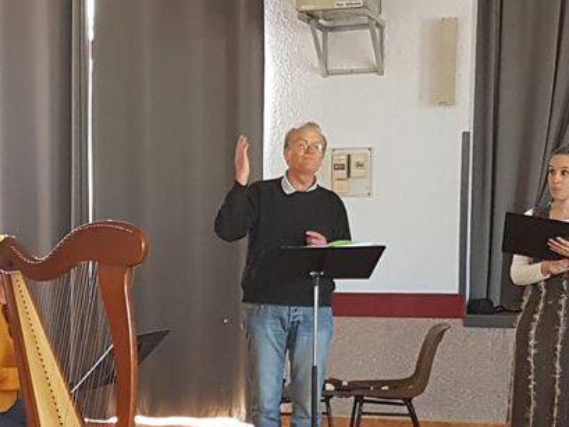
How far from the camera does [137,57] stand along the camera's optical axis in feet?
23.5

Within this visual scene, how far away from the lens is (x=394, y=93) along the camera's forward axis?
7039mm

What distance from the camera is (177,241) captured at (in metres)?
7.11

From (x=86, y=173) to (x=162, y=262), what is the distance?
670 mm

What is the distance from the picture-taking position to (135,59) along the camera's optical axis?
718 cm

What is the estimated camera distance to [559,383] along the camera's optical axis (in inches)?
200

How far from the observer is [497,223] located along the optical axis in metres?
7.12

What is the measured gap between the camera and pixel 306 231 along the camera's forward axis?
5111mm

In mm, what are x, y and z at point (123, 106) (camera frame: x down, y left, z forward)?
(-595, 895, 7188)

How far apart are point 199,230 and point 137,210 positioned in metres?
0.37

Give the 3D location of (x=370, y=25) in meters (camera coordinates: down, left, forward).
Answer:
(-0.96, -0.43, 6.87)

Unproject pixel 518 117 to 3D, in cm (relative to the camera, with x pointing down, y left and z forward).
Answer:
(-50, -122, 713)

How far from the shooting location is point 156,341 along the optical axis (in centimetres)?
445

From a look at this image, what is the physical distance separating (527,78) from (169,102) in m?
1.90

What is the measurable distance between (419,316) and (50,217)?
212 centimetres

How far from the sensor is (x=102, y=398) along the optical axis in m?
4.72

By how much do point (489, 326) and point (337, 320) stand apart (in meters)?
0.79

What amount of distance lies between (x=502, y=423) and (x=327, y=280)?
2.38 meters
